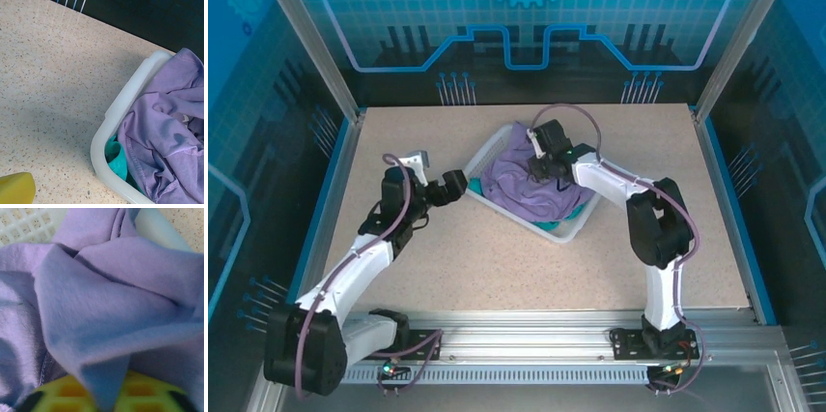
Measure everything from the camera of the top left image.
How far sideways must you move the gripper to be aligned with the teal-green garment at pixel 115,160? 1 cm left
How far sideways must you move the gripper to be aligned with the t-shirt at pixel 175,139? 7 cm right
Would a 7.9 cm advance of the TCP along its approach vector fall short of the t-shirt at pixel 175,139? Yep
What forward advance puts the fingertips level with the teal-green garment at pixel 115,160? 10 cm
